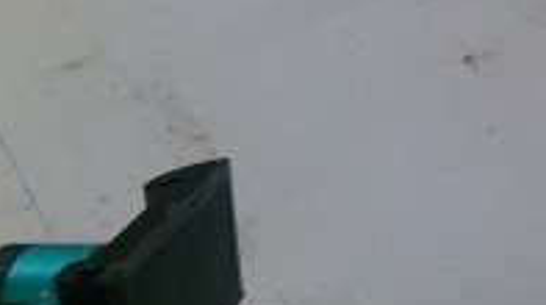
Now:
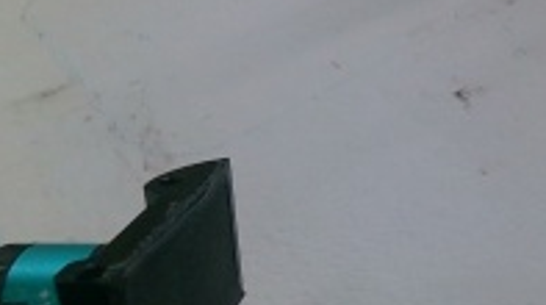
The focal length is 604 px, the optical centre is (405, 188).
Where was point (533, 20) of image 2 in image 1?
out of view
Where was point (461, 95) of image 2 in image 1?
[469, 60]
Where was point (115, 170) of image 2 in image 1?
[140, 133]
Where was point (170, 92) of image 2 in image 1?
[190, 62]
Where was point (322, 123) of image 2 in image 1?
[336, 87]
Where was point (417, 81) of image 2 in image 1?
[426, 48]
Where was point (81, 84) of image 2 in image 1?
[106, 55]
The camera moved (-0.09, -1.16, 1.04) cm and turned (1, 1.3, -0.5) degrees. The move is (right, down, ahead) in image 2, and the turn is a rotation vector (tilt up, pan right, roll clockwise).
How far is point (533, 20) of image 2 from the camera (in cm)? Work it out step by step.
In image 1: out of view, so can't triangulate
Depth by eye ≈ 28.2 cm
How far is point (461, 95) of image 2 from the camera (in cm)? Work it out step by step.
In image 1: (469, 60)
Lens distortion: small
Corrected for the turn = (469, 60) rotated by (-1, -1.3, 0.5) degrees = (456, 72)
Parallax in y = 72 - 95 = -23 px
Pixels from centre = 72 - 188 = -116 px
Depth = (focal length · move down - pixels from centre · move ahead) / parallax = (604 · (-1.16) - (-116) · 1.04) / (-23) = (-700.64 - (-120.64)) / (-23) = -580 / (-23) = 25.2 cm
